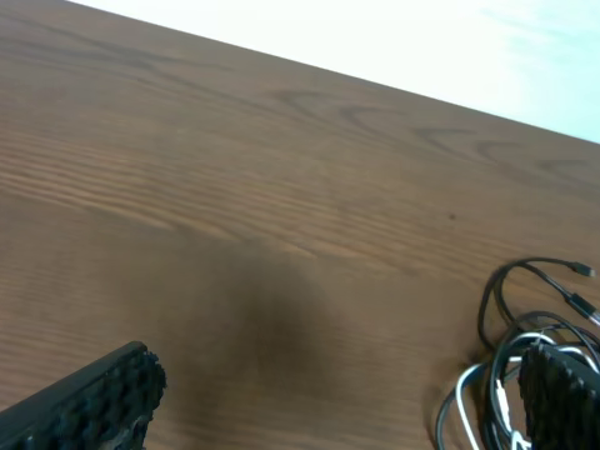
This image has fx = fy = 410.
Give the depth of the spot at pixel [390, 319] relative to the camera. Maybe 0.366 m.
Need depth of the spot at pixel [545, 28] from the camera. Its depth is about 0.529 m.
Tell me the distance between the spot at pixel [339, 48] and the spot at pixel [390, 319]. Around 0.416 m.
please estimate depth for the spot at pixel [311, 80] It's 0.594 m away.
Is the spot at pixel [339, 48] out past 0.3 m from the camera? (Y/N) Y
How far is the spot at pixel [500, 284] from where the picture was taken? 0.405 m.
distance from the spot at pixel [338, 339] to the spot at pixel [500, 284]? About 0.189 m apart.
